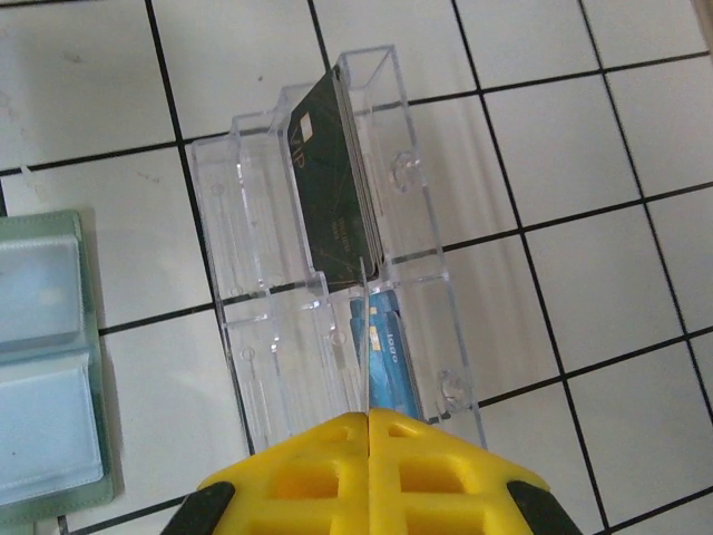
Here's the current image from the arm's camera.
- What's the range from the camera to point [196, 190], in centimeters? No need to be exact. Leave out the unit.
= 26
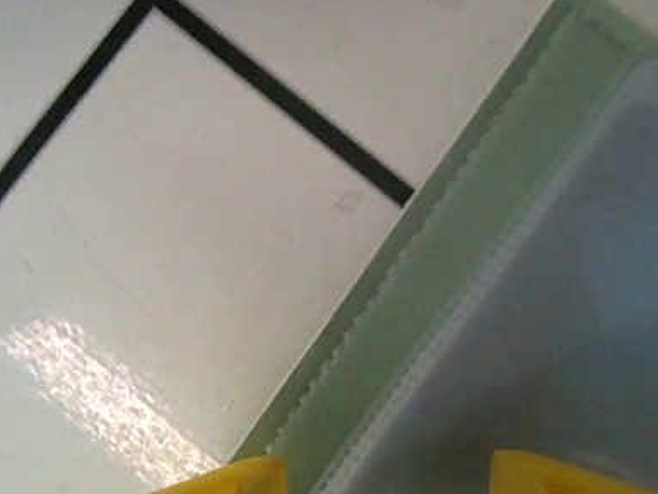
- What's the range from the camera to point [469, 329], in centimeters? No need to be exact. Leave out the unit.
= 10
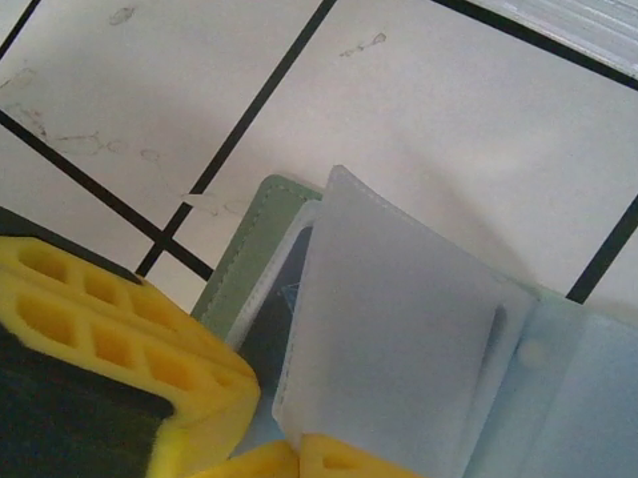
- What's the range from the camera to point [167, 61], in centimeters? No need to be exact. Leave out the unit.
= 17
